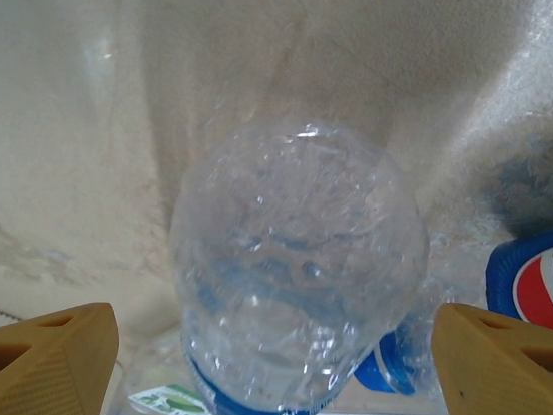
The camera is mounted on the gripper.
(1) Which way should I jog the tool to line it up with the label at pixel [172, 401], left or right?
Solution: Left.
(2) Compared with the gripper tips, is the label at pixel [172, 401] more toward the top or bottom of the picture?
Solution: Bottom.
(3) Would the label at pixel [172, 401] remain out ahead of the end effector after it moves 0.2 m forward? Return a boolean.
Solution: False
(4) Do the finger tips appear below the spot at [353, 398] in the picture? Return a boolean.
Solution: False.
